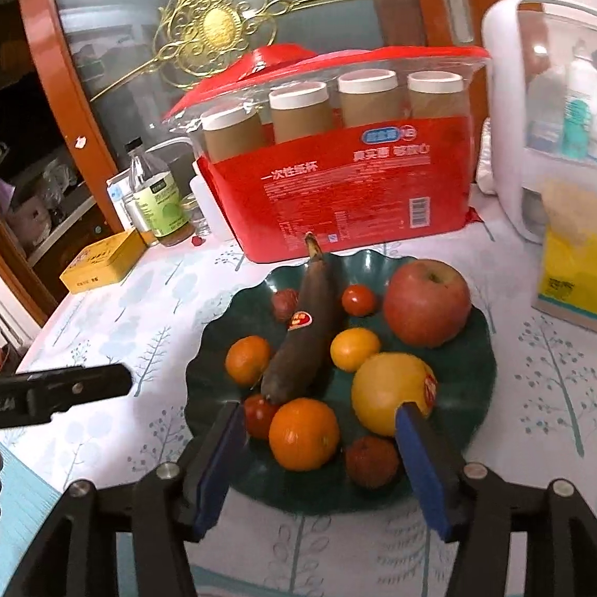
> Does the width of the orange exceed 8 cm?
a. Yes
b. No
b
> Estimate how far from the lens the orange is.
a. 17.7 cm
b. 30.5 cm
a
